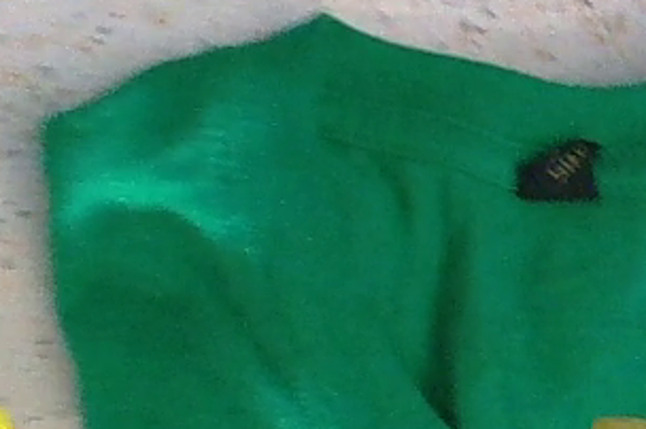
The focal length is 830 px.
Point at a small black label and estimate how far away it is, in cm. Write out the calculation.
Location: (557, 175)
Endpoints: (519, 170), (591, 170)
Span in pixels = 591 - 519 = 72 px
Real span: about 1.6 cm
Depth = focal length * real span / span in pixels = 830 * 1.6 / 72 = 18.4 cm
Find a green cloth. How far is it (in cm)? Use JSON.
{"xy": [351, 351], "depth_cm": 16.2}
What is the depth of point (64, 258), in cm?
15.3
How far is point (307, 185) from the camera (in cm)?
16.3
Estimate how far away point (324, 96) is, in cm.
16.8
